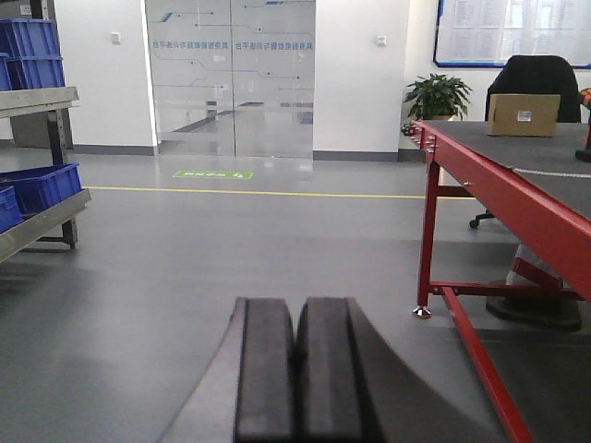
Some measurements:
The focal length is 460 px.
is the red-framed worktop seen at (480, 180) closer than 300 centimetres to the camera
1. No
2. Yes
2. Yes
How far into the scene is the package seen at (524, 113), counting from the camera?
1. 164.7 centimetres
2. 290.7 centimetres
1. 164.7 centimetres
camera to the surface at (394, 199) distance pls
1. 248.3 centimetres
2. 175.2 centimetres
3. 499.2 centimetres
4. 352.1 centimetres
4. 352.1 centimetres
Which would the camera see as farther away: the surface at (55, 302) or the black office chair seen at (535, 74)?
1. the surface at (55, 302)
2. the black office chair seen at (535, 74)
2. the black office chair seen at (535, 74)
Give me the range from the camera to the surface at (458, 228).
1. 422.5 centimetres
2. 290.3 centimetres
2. 290.3 centimetres
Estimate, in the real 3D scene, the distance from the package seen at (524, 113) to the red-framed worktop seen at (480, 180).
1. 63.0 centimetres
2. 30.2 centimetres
1. 63.0 centimetres
